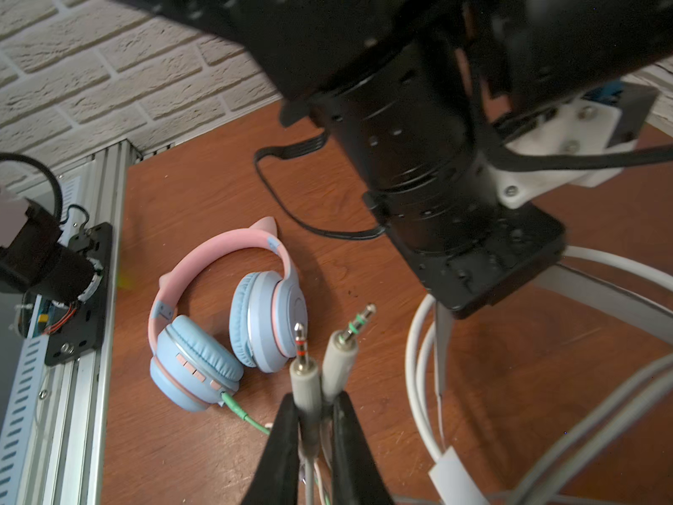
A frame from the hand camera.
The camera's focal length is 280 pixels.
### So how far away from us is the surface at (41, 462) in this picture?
Roughly 28.1 centimeters

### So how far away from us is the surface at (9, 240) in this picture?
Roughly 26.4 centimeters

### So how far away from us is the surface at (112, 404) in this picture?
Roughly 30.2 centimeters

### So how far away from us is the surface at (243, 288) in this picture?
Roughly 25.8 centimeters

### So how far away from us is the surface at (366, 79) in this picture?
Roughly 9.3 centimeters

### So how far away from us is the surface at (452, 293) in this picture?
Roughly 15.4 centimeters

